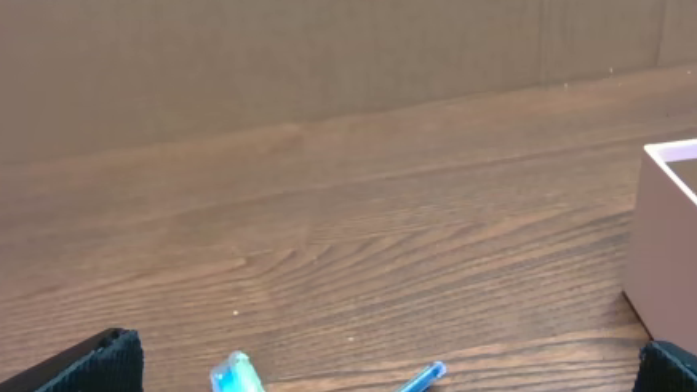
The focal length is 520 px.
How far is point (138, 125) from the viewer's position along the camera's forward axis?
616 mm

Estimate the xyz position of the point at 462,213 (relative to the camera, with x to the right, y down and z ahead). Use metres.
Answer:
(0.092, 0.014, 0.412)

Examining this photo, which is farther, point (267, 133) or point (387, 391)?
point (267, 133)

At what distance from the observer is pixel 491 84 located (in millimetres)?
599

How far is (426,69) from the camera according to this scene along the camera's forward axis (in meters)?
0.587

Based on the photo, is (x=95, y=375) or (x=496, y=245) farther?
(x=496, y=245)

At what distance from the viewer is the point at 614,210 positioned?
0.383m

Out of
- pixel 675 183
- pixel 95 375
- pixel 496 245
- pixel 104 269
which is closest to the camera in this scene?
pixel 95 375

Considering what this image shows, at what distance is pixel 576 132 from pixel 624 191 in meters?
0.109

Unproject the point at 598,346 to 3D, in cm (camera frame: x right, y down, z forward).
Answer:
(14.2, 8.5, 28.6)

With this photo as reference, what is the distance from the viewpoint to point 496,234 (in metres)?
0.384

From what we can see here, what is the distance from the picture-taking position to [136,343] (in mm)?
100

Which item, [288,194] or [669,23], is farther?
[669,23]

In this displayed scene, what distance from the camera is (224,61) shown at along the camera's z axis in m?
0.577

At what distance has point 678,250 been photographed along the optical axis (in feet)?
0.777

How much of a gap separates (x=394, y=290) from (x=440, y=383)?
3.17 inches

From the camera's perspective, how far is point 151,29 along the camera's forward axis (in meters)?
0.555

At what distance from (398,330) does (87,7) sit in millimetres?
461

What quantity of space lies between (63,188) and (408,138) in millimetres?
369

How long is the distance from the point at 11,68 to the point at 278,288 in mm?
423

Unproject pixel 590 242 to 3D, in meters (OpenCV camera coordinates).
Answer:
(0.172, 0.033, 0.357)

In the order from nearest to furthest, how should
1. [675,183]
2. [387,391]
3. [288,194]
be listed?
1. [675,183]
2. [387,391]
3. [288,194]

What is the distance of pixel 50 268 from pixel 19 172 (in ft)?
0.782
